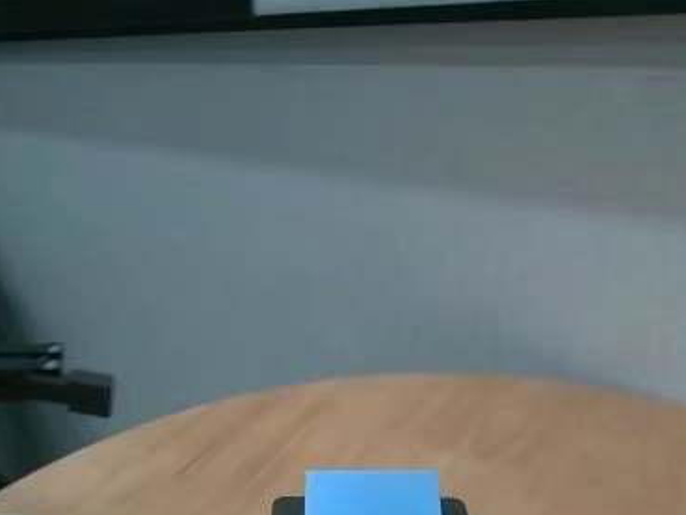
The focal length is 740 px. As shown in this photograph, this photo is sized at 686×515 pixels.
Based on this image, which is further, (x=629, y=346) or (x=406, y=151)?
(x=406, y=151)

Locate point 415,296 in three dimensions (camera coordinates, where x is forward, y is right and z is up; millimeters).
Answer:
(614, 60, -33)

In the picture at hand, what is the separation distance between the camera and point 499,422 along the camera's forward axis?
472mm

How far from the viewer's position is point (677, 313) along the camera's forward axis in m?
0.467

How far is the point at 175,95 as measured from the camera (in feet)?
2.485

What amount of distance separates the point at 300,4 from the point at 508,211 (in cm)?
22.7

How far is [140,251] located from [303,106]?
14.31 inches

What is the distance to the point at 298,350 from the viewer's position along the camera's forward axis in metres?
0.744

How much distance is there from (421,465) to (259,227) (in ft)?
1.178

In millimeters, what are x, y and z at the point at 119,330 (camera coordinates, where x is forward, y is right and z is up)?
(1014, -313, -102)

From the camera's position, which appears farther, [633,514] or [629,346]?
[629,346]

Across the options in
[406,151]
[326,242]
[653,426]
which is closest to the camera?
[653,426]

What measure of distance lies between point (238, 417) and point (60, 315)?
749 millimetres

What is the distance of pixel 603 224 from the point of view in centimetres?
48.5

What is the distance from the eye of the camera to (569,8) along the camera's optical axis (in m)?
0.436

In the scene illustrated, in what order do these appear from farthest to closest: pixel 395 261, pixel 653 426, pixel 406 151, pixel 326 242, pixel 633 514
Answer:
1. pixel 326 242
2. pixel 395 261
3. pixel 406 151
4. pixel 653 426
5. pixel 633 514

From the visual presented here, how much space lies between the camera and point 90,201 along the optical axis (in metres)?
0.958

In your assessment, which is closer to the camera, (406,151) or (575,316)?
(575,316)

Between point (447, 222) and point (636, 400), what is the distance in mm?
188

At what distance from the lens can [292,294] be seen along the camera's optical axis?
724 mm

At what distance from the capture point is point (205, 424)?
19.31 inches

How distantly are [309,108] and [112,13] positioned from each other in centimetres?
27.8

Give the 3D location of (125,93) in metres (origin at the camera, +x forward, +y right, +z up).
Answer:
(0.819, -0.240, 0.179)
